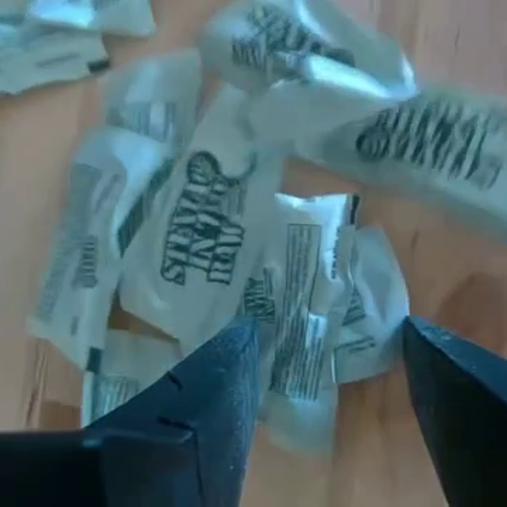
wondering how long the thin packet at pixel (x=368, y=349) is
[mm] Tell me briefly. Roughly 34 mm.
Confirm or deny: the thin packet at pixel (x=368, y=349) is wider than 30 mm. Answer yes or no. No.
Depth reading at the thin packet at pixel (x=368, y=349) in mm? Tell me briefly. Somewhere near 109 mm.
